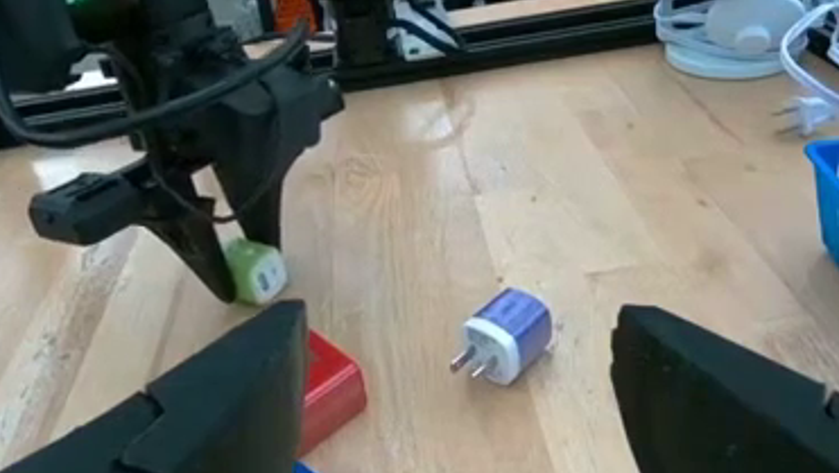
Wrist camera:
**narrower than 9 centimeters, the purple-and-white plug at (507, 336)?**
yes

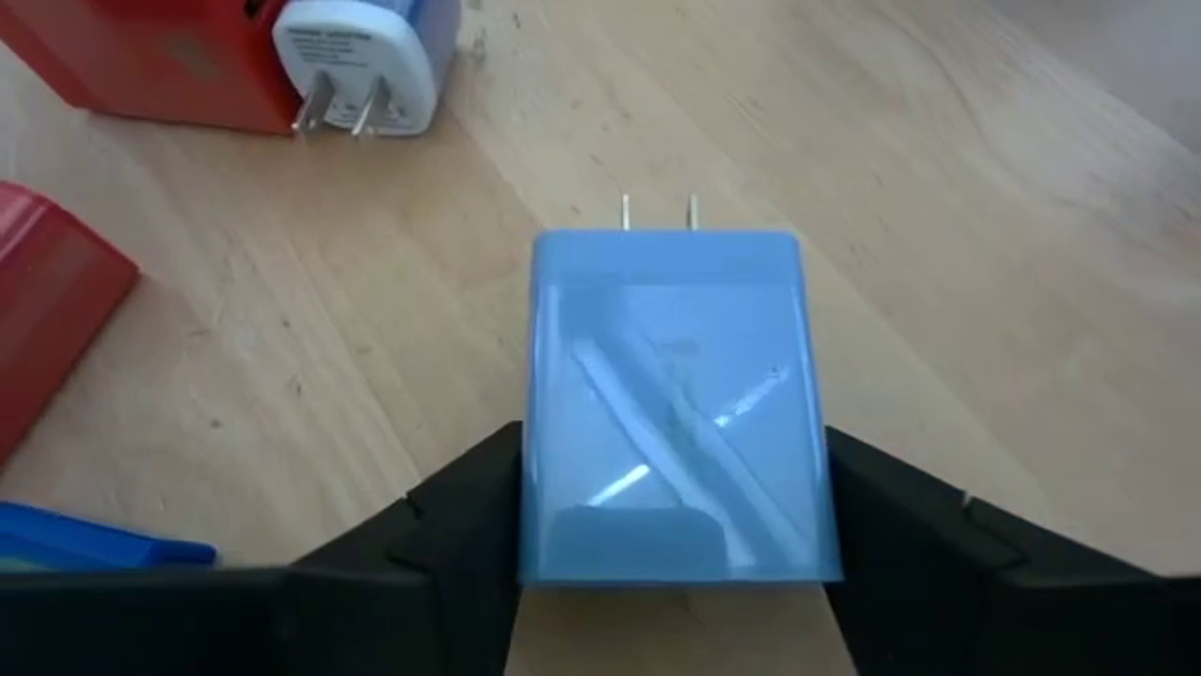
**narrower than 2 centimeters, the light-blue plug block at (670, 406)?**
no

